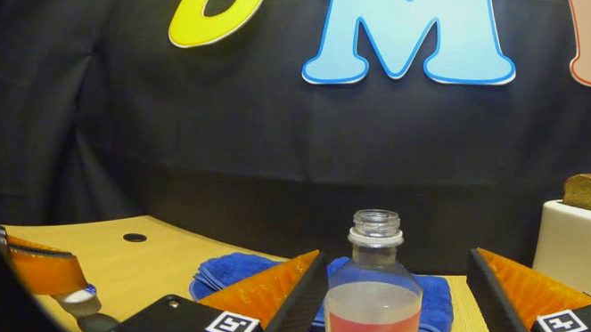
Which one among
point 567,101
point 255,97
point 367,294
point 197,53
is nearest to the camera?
point 367,294

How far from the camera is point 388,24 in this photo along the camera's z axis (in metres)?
0.40

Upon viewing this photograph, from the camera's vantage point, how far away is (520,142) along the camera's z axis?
33.1 centimetres

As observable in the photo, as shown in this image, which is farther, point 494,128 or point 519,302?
point 494,128

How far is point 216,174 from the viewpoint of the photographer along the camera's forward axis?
56.7cm

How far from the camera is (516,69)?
0.32 meters

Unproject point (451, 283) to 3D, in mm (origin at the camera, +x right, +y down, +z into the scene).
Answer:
(229, 226, 378)

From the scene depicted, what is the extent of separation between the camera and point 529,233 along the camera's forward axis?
0.34 meters

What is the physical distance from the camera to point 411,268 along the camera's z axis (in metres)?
0.43

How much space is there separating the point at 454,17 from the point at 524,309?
48.0 centimetres

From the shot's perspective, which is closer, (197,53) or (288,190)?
(288,190)

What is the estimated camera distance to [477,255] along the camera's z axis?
119mm

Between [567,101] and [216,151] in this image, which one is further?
[216,151]

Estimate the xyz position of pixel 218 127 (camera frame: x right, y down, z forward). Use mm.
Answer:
(-155, -79, 551)

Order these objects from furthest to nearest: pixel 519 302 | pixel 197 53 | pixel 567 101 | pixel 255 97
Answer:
pixel 197 53 > pixel 255 97 > pixel 567 101 > pixel 519 302

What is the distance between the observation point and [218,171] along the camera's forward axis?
0.56 metres

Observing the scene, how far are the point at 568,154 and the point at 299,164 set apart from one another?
1.471 ft

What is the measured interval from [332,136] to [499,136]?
0.27 meters

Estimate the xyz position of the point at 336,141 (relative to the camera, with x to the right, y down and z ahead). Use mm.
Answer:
(65, -45, 450)

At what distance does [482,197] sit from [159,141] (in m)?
0.68

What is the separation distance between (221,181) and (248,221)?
0.331 ft

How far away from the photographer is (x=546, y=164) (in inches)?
12.38

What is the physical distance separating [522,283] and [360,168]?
1.175 ft
